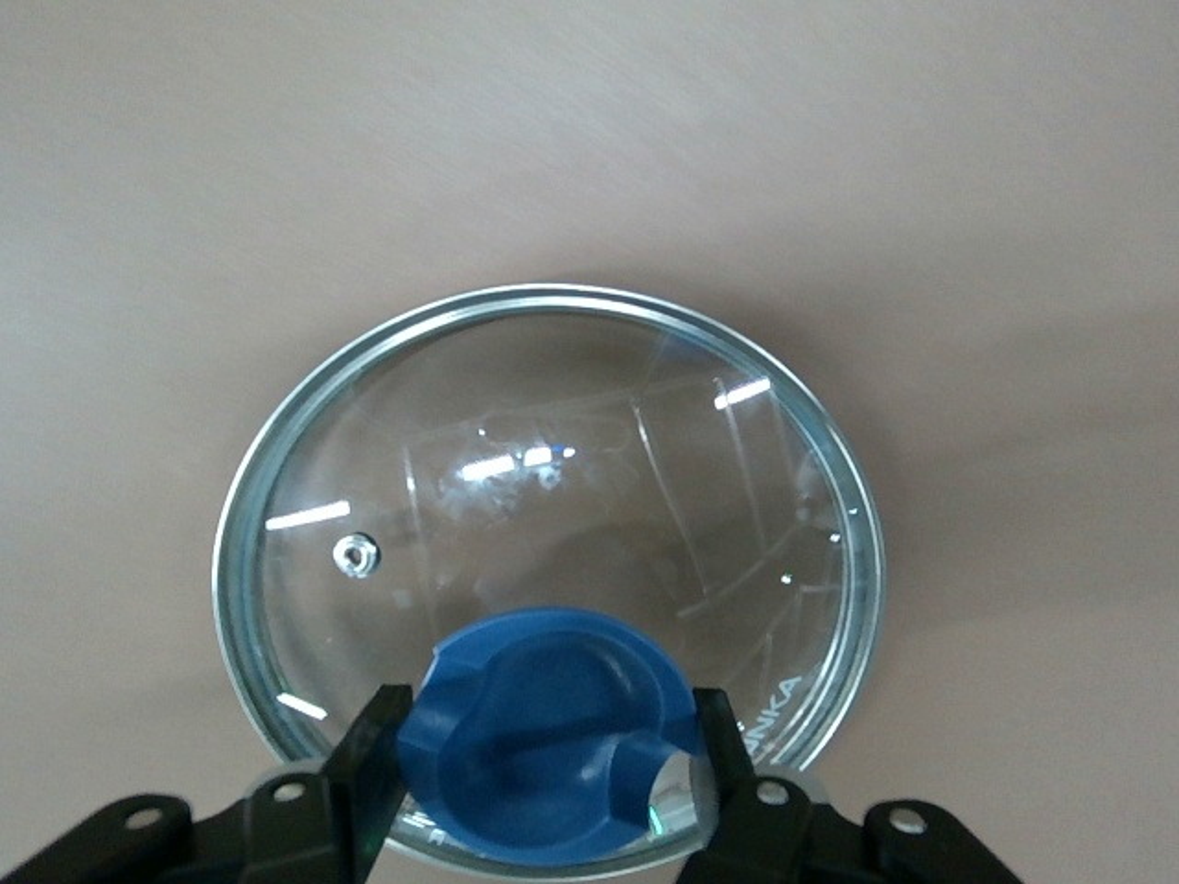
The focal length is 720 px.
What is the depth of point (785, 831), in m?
0.10
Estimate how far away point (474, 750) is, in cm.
13.3
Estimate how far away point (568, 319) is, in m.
0.17
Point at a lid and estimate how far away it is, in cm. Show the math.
Pixel: (522, 446)
Opposite edges: (222, 519), (878, 528)
Size in pixels = √((878 - 222)² + (528 - 519)²) = 656 px
Actual size ≈ 16.4 cm
Distance = focal length × actual size / size in pixels = 720 × 16.4 / 656 = 18.0 cm
